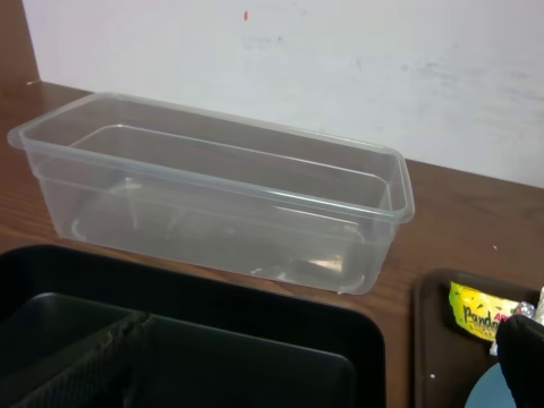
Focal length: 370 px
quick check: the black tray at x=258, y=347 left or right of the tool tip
Left

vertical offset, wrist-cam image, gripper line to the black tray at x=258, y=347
Down: 5.5 inches

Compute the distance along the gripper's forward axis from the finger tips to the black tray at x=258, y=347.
4.9 inches

